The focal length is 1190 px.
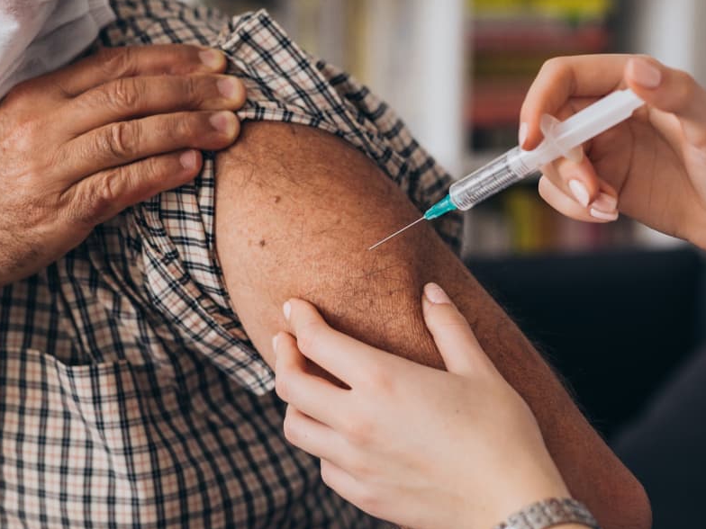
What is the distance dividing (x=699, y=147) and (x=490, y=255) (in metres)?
1.36

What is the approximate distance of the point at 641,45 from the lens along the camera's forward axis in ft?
10.1

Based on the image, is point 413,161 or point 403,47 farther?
point 403,47

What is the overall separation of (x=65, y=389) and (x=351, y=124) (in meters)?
0.39

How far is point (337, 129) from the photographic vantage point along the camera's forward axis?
109 cm

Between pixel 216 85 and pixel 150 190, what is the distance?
0.11 meters

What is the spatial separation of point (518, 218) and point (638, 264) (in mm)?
756

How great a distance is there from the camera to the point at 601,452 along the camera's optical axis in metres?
0.98

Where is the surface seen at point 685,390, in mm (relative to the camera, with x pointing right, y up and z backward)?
(535, -203, -1881)

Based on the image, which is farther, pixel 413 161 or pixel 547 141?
pixel 413 161

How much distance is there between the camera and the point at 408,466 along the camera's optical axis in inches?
33.1

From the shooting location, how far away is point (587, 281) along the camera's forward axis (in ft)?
7.33

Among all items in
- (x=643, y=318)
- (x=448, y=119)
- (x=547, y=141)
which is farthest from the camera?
(x=448, y=119)

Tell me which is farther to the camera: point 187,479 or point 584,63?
point 187,479

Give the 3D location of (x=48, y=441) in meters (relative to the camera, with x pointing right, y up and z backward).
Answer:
(-0.30, -0.17, -1.21)

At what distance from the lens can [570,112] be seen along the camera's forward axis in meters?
1.05

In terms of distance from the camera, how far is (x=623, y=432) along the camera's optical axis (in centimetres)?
211

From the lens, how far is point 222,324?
3.66 feet

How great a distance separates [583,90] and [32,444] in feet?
2.10

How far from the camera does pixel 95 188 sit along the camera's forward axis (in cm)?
107

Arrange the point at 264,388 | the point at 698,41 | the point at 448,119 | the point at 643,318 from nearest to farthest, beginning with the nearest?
the point at 264,388 < the point at 643,318 < the point at 448,119 < the point at 698,41

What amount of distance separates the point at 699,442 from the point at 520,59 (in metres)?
1.36

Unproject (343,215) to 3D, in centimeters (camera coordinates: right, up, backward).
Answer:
(-1, 4, -103)
